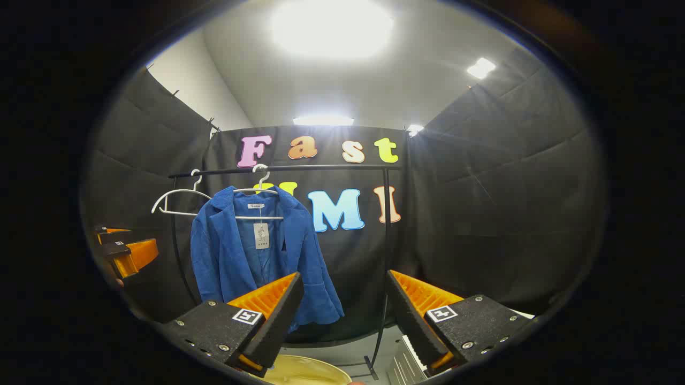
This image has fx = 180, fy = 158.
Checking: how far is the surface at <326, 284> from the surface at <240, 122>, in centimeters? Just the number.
310.3
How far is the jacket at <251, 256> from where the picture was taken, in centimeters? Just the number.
43.1
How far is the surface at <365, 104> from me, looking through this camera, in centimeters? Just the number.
248.3
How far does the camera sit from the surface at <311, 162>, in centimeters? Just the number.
119.3
